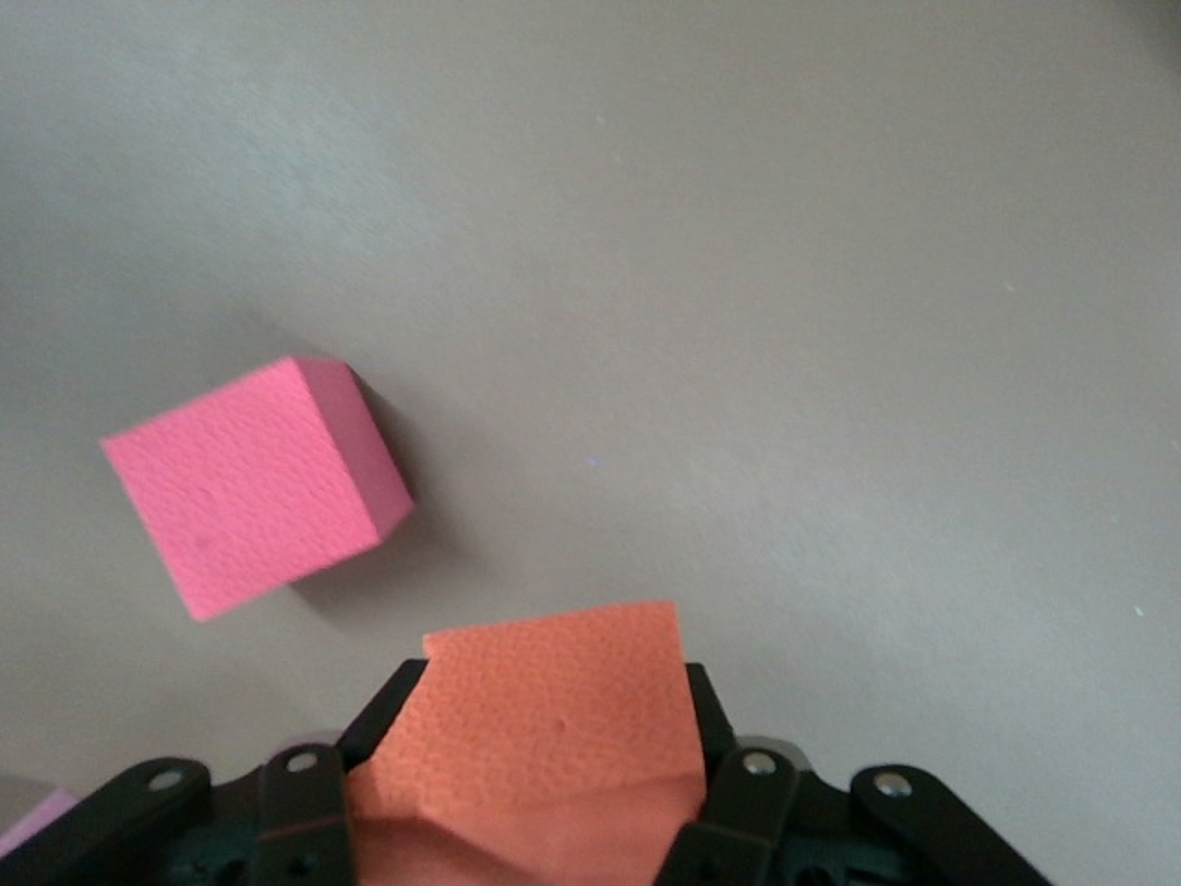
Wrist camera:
[request] Which way, left or right in the camera's view, would the orange block at x=539, y=752 move if kicked on the side turned away from the pink block at x=264, y=480?
Options: right | left
[reply] left
[request] If we keep only the pixel columns to the left of the pink block at x=264, y=480's center, is the orange block at x=539, y=752's center kept?
Options: yes | no
[reply] no
[request] If the photo is trimmed a little at a time from the bottom, which of the orange block at x=539, y=752 or the pink block at x=264, y=480 gets cut off first?
Options: the pink block | the orange block
[reply] the orange block
